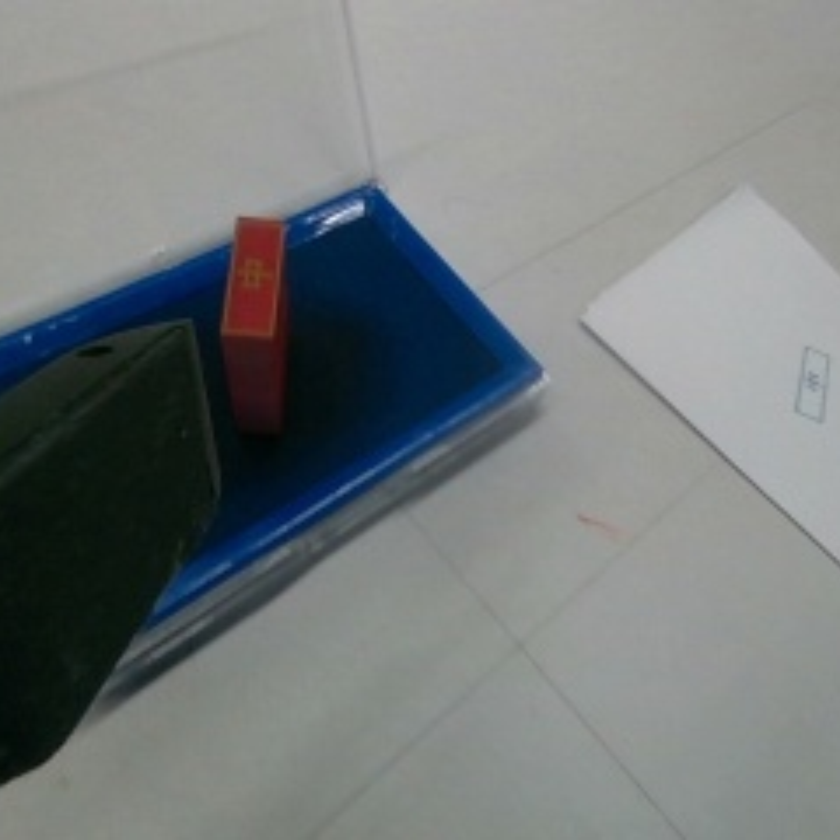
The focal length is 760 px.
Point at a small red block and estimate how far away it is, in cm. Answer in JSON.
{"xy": [257, 320], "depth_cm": 15.7}
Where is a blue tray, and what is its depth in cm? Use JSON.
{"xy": [397, 376], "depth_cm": 20.6}
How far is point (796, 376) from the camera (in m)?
0.258
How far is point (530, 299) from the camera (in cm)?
24.9
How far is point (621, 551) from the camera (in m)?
0.212
